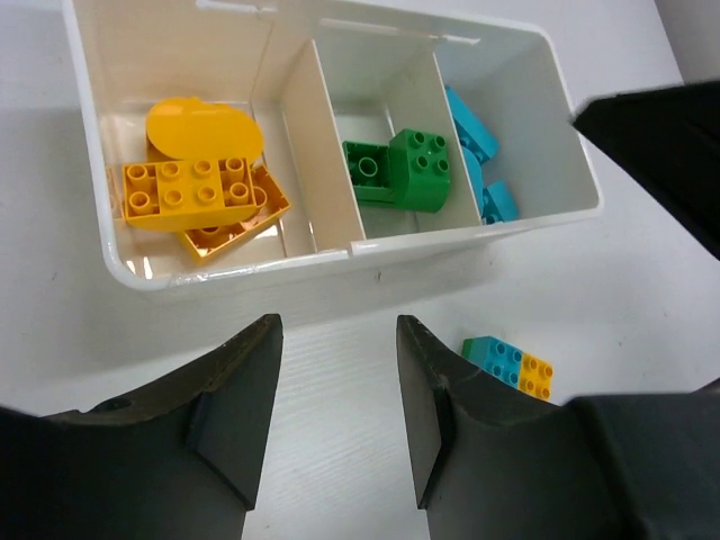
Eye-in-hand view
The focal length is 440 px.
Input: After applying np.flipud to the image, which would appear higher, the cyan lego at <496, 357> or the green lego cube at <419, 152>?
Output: the cyan lego
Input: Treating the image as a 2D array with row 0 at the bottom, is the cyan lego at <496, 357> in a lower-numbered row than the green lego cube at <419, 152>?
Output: yes
